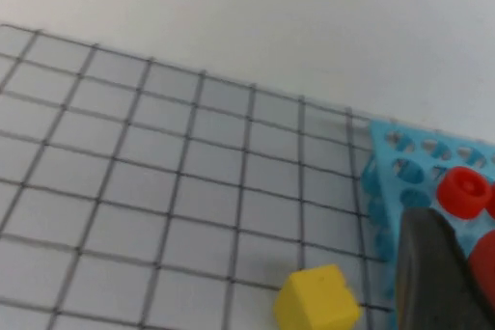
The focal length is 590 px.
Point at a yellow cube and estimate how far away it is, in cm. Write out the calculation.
Pixel: (316, 300)
Edge pixels: (277, 297), (353, 297)
Span in the image = 353 - 277 = 76 px
Real span ≈ 4.9 cm
Distance from the camera = focal length * real span / span in the image = 590 * 4.9 / 76 = 38.0 cm
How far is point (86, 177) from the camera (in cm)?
42.9
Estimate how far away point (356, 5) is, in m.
0.530
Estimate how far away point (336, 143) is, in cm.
56.2
